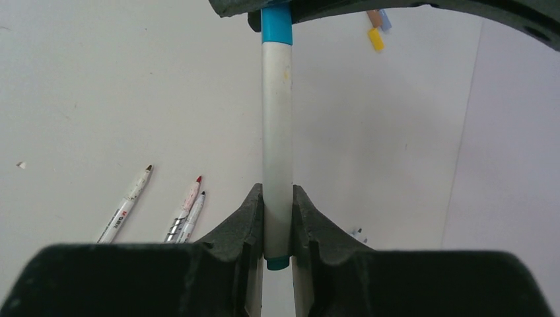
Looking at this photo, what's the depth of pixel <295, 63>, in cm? Approximately 33.5cm.
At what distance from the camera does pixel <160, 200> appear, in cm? Approximately 26.1cm.
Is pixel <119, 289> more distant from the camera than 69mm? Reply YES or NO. NO.
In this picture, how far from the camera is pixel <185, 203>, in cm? Approximately 27.0cm.
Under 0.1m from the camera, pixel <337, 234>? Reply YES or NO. YES.
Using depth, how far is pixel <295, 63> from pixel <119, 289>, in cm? Approximately 33.1cm.
